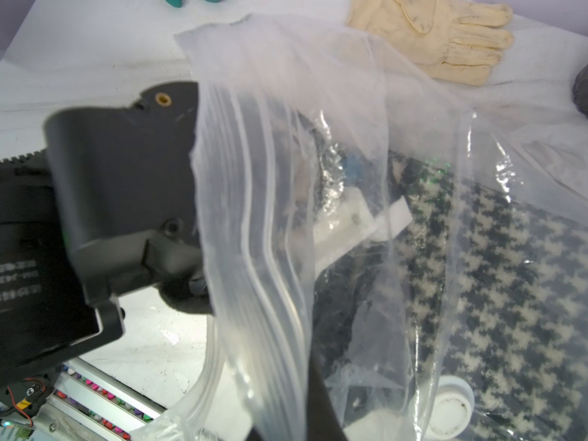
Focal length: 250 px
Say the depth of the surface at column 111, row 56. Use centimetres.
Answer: 41.3 cm
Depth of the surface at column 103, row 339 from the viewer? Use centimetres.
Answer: 11.4 cm
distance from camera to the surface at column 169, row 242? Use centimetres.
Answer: 7.2 cm
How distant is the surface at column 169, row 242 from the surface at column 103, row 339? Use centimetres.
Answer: 8.1 cm
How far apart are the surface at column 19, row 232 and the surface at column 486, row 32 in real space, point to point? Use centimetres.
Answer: 57.7 cm
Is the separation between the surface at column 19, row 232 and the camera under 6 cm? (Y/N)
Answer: N
